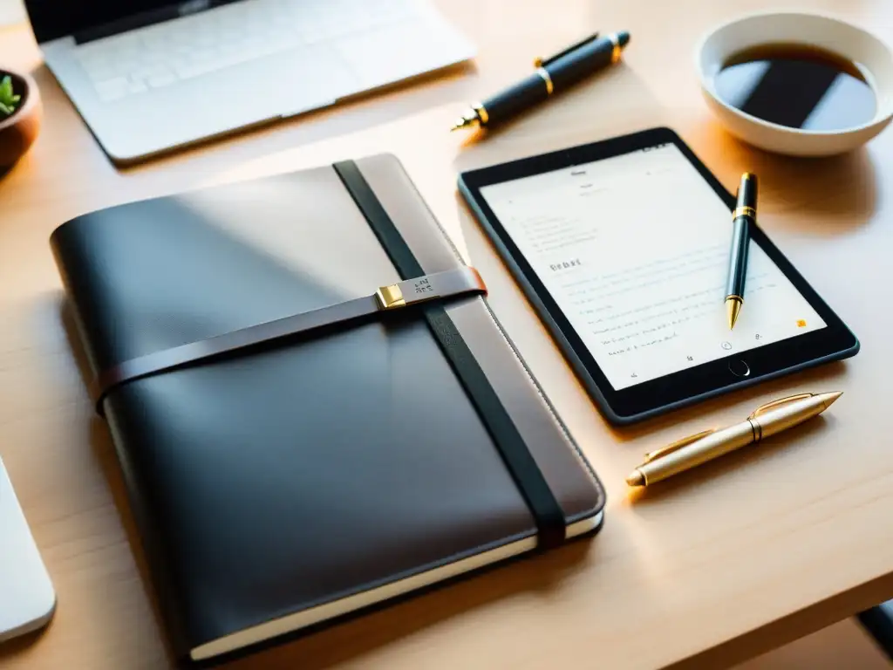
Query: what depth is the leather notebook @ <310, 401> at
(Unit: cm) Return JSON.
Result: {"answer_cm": 53.1}
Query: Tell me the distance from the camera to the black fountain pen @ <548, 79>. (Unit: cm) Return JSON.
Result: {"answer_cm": 70.4}
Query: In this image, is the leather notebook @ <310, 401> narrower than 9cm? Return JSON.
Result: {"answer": false}
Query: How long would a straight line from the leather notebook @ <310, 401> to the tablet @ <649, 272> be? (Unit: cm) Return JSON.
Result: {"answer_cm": 17.5}
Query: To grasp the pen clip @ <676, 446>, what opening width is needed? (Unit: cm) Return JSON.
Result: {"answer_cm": 0.4}
